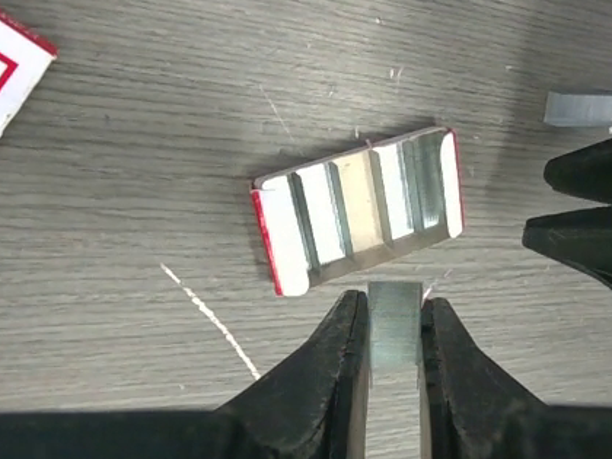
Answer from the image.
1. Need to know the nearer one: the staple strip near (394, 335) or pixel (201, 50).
staple strip near (394, 335)
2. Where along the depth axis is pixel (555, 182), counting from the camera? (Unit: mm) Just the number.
218
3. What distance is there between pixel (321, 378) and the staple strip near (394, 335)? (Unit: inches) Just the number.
1.9
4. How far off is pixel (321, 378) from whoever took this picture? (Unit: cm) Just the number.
9.3
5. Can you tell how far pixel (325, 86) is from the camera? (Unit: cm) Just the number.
19.7
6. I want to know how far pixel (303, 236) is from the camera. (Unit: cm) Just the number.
20.6
